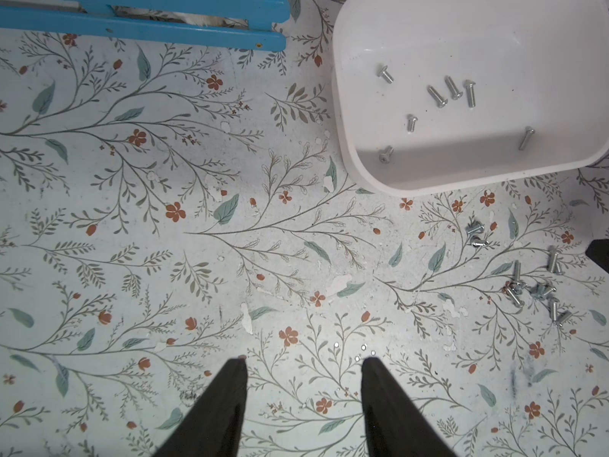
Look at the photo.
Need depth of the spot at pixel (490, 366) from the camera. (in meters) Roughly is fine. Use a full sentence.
Along the camera's viewing axis, the spot at pixel (490, 366) is 0.28 meters out.

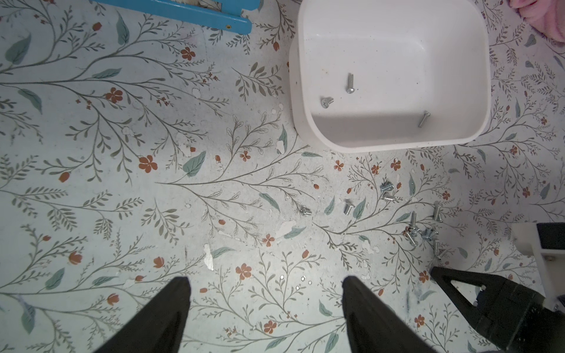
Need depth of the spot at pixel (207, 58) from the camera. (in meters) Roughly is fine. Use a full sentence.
Along the camera's viewing axis, the spot at pixel (207, 58) is 0.24 meters out.

